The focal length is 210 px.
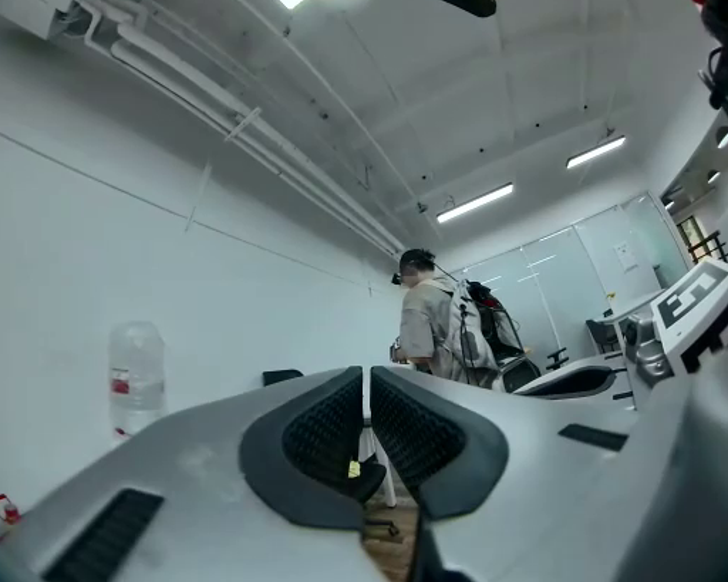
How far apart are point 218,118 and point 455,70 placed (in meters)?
2.496

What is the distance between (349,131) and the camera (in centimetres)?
224.7

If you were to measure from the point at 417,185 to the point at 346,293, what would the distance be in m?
2.320

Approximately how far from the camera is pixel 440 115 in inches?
85.34

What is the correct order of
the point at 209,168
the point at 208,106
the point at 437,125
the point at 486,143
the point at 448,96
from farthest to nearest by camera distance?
1. the point at 486,143
2. the point at 437,125
3. the point at 448,96
4. the point at 209,168
5. the point at 208,106

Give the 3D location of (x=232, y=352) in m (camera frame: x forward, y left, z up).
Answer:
(1.236, 0.828, -0.408)

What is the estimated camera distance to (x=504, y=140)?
2543 millimetres

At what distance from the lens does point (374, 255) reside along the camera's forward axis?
3811 mm

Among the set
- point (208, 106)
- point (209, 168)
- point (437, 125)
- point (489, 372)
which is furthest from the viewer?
point (437, 125)

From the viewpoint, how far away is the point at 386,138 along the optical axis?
96.40 inches

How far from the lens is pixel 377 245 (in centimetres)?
313.7

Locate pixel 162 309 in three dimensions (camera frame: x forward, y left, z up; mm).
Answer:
(921, 1093, -136)

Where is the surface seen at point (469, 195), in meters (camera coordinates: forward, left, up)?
(3.492, -1.978, 1.717)

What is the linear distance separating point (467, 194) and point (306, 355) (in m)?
3.702

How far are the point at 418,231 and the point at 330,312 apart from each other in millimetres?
2947

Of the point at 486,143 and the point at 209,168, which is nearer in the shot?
the point at 209,168

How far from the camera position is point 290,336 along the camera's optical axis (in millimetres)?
1703

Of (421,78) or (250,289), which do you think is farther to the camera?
(421,78)

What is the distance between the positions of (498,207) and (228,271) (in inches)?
169.00

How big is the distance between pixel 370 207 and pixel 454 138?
1.682 meters

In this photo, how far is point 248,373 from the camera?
1286mm

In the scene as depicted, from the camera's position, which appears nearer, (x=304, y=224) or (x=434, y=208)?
(x=304, y=224)

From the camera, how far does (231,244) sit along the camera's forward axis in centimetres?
141.6
